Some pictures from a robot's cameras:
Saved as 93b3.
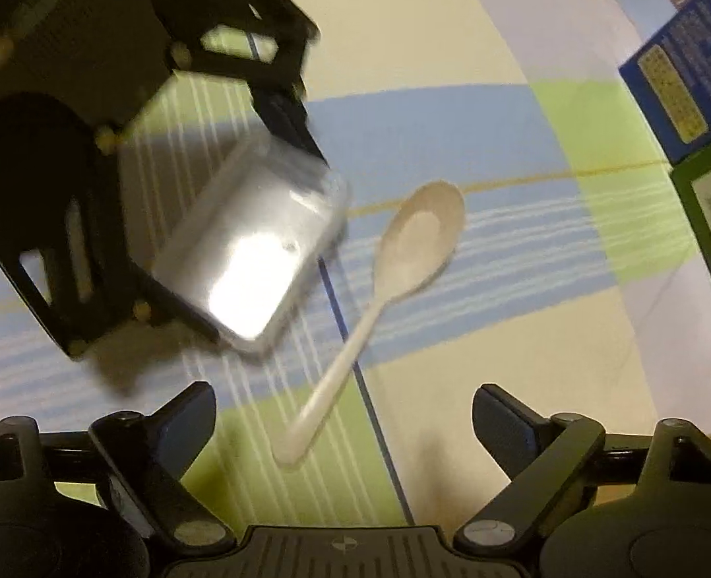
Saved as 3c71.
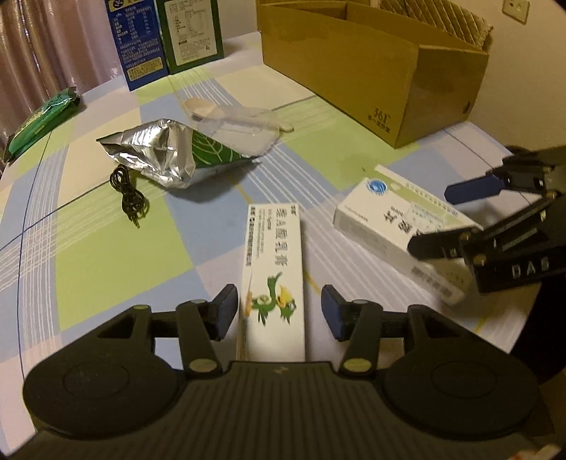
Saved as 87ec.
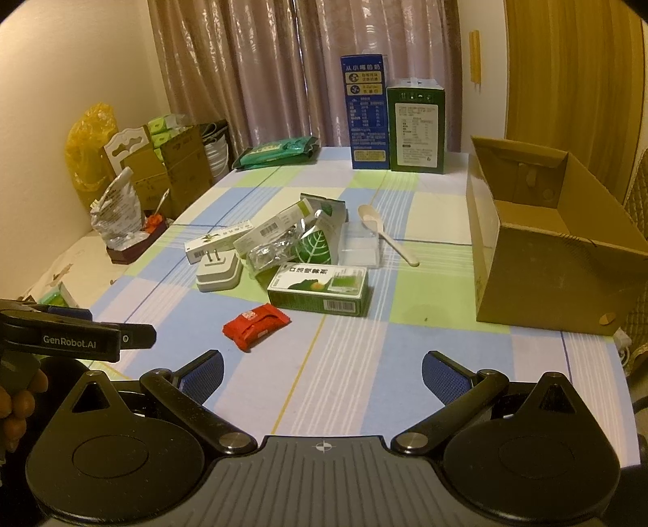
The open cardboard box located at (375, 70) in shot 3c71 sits 24.1 cm from the camera.
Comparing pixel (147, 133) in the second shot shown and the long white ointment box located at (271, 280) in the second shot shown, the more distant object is pixel (147, 133) in the second shot shown.
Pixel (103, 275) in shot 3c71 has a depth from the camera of 19.5 cm.
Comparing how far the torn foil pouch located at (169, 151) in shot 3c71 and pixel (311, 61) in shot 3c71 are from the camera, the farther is pixel (311, 61) in shot 3c71.
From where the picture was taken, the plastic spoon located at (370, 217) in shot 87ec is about 50.1 cm away.
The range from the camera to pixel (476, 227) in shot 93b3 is 25.2 cm.
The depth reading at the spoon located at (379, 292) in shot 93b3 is 22.9 cm.
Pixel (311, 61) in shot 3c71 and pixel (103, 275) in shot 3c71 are 37.4 cm apart.
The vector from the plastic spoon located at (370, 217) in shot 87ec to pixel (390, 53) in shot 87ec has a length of 126.7 cm.
